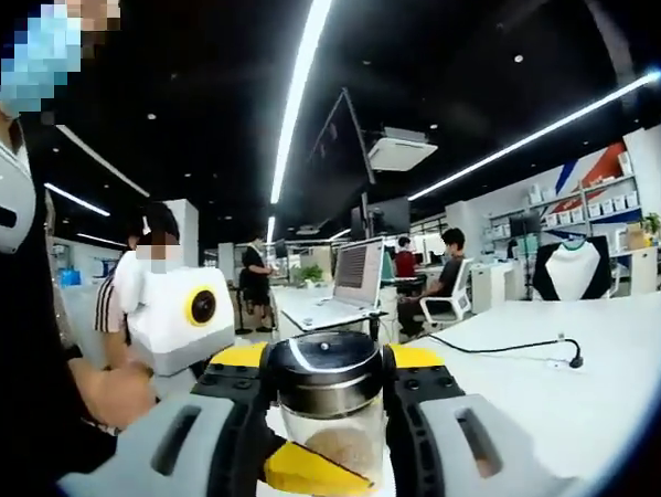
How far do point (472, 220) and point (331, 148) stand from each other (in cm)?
596.4

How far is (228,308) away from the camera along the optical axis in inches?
6.21

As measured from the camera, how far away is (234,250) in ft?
18.363

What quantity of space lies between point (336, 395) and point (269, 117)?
3.166m

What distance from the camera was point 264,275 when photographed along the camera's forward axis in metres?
4.043

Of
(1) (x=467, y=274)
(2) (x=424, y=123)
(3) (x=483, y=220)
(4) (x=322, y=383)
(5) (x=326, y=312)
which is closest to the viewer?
(4) (x=322, y=383)

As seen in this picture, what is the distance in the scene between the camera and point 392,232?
209.8 cm

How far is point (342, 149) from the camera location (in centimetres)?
74.5

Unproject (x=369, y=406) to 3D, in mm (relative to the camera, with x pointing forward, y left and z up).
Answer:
(87, -18, -72)

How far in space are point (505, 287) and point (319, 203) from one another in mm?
3416

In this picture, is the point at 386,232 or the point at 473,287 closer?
the point at 386,232

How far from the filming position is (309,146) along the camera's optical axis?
3.452 metres

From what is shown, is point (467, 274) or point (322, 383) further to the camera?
point (467, 274)

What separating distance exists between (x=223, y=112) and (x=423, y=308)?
3172 millimetres

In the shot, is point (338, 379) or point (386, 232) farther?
point (386, 232)

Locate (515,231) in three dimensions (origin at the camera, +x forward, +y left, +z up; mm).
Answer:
(2849, -2971, 245)

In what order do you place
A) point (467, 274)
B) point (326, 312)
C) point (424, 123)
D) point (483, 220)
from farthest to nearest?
point (483, 220) > point (424, 123) > point (467, 274) > point (326, 312)

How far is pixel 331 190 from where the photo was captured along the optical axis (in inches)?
35.85

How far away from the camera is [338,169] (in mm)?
812

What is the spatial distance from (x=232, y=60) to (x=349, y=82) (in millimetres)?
1333

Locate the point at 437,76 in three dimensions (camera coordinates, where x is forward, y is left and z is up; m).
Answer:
(1.957, -1.270, 1.994)

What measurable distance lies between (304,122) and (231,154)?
135.0 centimetres

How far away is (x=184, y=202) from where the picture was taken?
13.945 feet
